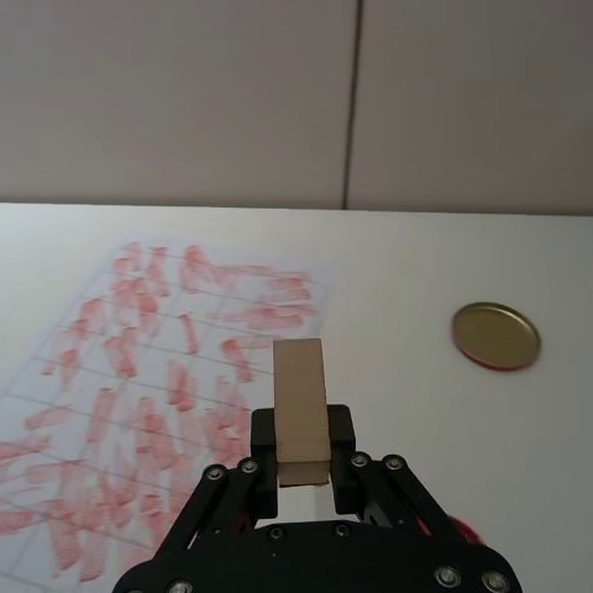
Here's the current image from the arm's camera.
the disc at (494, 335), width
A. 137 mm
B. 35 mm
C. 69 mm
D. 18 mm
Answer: C
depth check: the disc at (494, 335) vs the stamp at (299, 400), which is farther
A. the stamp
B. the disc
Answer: B
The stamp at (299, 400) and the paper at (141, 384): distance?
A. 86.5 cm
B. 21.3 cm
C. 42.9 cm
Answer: B
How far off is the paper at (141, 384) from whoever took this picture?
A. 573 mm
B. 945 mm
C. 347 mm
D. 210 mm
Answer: C
